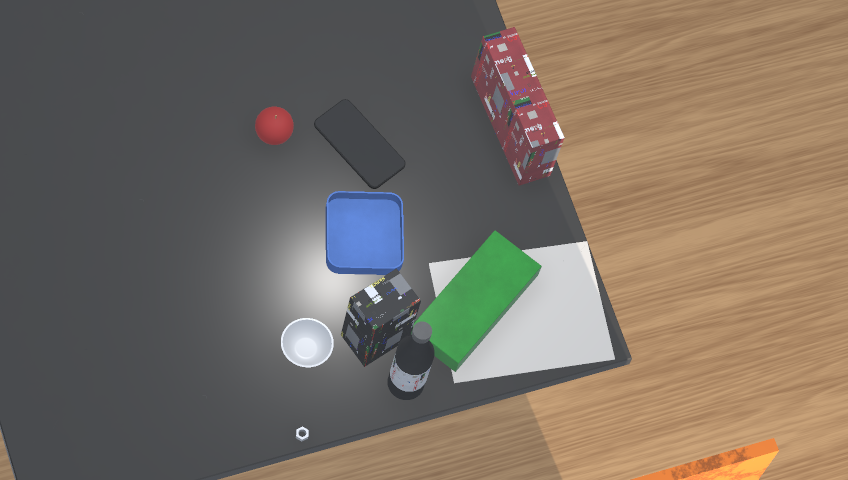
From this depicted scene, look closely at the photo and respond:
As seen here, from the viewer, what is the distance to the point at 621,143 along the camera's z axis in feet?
18.27

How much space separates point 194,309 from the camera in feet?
15.22

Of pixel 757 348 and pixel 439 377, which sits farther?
pixel 757 348

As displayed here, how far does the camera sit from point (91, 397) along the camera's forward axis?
455.8 centimetres

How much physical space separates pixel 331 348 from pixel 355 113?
431mm

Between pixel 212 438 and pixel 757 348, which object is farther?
pixel 757 348

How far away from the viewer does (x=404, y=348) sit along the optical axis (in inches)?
176.30

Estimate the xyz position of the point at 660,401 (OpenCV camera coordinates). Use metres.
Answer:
(0.442, 0.302, 5.367)

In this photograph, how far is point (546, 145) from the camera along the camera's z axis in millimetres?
4670

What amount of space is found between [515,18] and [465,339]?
1189 mm

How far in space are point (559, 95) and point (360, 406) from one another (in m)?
1.19

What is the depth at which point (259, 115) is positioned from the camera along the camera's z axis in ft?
15.55

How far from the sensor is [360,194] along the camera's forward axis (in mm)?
4729

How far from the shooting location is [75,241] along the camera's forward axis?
4660 millimetres

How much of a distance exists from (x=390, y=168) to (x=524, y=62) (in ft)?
0.94

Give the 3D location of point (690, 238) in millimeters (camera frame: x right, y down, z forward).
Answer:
(511, -3, 5506)

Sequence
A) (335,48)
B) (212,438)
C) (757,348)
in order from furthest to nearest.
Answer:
(757,348) → (335,48) → (212,438)
